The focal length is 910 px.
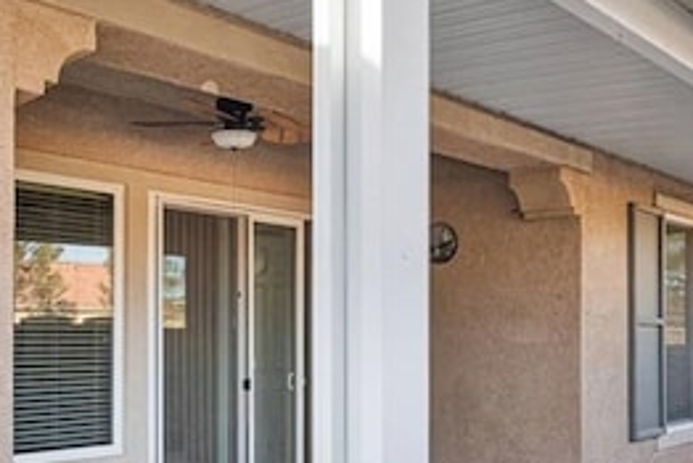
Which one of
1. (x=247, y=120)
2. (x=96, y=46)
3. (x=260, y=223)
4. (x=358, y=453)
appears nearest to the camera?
(x=358, y=453)

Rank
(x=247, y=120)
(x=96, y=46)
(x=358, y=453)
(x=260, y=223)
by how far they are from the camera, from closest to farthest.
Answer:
(x=358, y=453) → (x=96, y=46) → (x=247, y=120) → (x=260, y=223)

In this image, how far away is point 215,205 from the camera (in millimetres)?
6707

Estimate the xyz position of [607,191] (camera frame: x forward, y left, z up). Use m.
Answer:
(7.13, -1.96, 0.29)

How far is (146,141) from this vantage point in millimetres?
6147

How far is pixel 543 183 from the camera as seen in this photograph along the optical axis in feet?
21.8

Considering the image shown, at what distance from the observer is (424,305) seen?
2.29m

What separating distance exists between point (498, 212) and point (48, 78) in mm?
4518

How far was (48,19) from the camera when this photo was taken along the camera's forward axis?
3.24 meters

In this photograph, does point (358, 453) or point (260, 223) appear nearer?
point (358, 453)

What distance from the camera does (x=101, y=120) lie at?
5850 mm

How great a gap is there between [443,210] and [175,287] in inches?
91.7

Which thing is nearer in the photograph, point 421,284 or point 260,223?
point 421,284

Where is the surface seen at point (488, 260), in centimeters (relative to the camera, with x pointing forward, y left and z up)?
(722, -109, -23)

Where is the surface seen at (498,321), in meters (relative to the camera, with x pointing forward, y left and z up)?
(7.12, -1.16, -0.70)

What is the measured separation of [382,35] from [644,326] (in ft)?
19.7

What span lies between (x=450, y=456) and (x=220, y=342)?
2.08 m

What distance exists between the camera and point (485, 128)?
5.70 metres

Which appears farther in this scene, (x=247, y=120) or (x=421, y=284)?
(x=247, y=120)

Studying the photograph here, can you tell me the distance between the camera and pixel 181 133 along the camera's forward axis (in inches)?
249

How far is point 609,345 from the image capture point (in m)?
7.04

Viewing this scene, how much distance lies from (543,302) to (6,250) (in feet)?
15.2

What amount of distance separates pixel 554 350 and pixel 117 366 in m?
3.14
